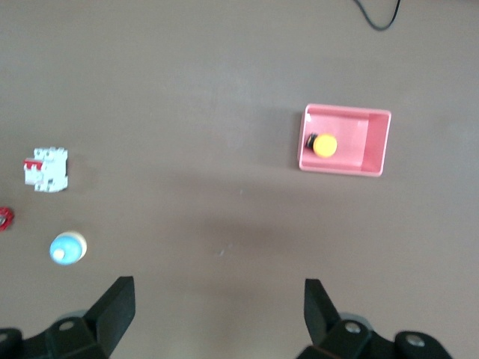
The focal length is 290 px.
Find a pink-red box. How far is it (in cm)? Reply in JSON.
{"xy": [360, 130], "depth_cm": 55.2}
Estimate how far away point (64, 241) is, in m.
0.566
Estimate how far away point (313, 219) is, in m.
0.583
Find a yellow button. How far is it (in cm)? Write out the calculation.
Location: (325, 145)
Endpoints: (313, 145), (337, 145)
Apparent size = 337 − 313 = 24 px
True size ≈ 3.9 cm
Depth = focal length × true size / apparent size = 290 × 3.9 / 24 = 47.1 cm
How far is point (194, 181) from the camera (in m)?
0.575
